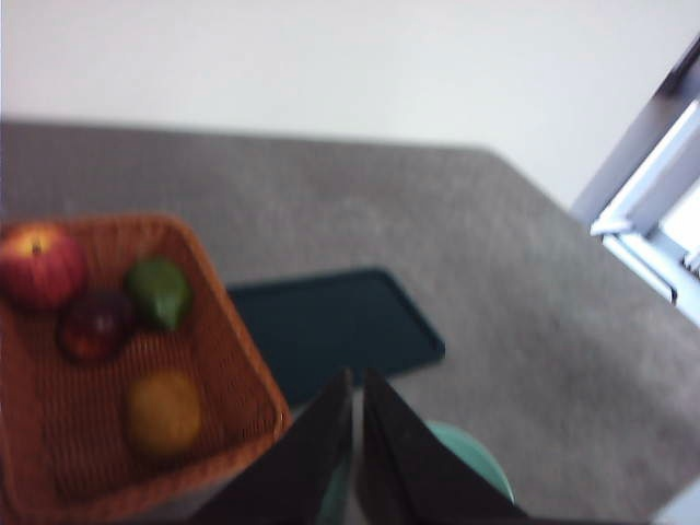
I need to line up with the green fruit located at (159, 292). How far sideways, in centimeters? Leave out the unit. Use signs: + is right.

-18

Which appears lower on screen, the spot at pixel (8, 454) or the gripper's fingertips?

the spot at pixel (8, 454)

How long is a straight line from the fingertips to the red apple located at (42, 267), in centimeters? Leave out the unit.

39

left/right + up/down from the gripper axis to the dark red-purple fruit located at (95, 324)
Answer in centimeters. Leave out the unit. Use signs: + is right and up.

-21, -12

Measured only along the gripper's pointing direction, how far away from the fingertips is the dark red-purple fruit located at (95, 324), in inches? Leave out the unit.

10

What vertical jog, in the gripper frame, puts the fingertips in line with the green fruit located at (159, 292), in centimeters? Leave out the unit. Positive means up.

-11

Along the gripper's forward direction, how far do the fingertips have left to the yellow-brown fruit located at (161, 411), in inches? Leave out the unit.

8

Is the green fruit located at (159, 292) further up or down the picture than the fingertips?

up

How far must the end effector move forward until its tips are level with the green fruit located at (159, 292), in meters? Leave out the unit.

0.31

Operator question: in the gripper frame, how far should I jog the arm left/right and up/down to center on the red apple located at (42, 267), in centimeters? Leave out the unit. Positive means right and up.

-26, -7

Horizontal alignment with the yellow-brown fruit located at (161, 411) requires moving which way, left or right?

left

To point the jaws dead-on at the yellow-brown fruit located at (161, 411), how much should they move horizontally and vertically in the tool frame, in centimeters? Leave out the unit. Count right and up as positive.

-15, -16

